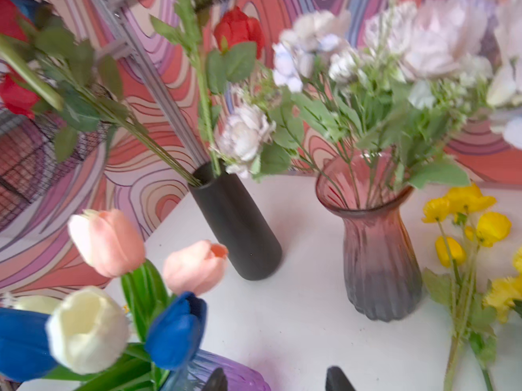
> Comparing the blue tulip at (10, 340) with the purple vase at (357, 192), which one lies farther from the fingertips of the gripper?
purple vase
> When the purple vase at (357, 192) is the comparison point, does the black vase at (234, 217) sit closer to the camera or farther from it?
farther
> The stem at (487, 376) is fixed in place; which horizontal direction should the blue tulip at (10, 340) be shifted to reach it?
right
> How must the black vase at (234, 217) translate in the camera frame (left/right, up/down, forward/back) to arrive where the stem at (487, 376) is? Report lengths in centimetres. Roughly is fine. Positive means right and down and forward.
(31, 18, -13)
